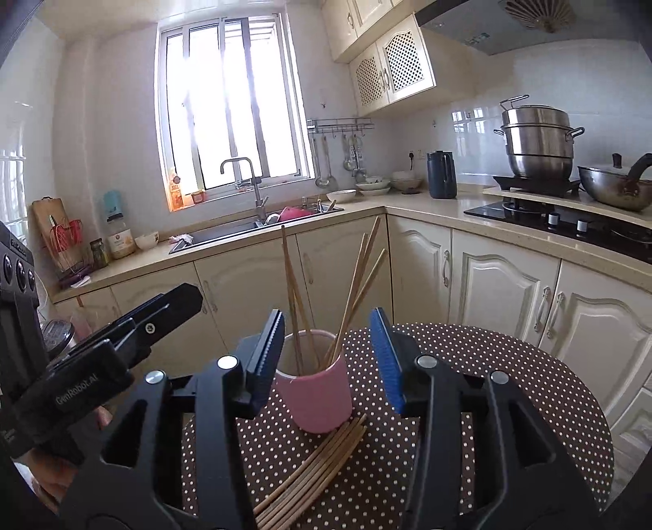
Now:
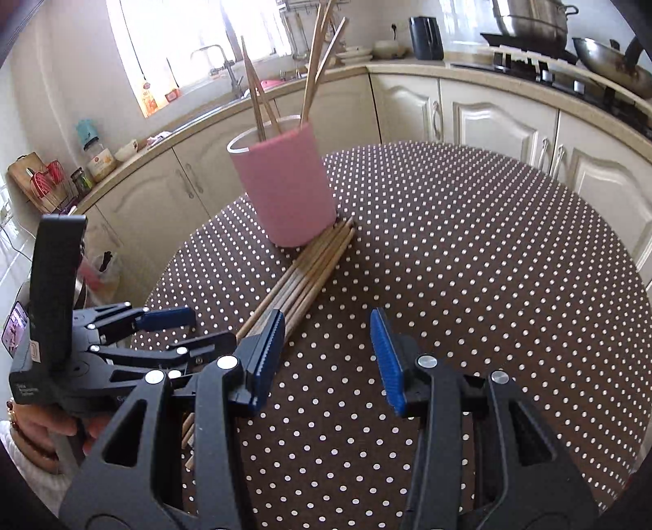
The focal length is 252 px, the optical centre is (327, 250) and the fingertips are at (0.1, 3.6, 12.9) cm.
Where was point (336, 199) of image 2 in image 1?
[353, 391]
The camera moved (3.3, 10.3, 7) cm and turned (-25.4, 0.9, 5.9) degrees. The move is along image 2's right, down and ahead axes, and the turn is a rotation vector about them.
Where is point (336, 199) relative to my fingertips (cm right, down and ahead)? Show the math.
Same point in image 1: (353, 391)
Lens distortion: too large to triangulate
Estimated depth ≈ 30.5 cm
Right of the camera = (x - centre x) · depth / focal length = (336 - 327) · 30.5 / 252 = 1.1 cm
Down from the camera = (y - centre y) · depth / focal length = (199 - 250) · 30.5 / 252 = -6.2 cm
From the fingertips = (right, down, depth) - fingertips = (1.1, -6.2, 30.5) - (0.1, 3.6, 12.9) = (1.0, -9.8, 17.6) cm
Is that point where the fingertips would close? no
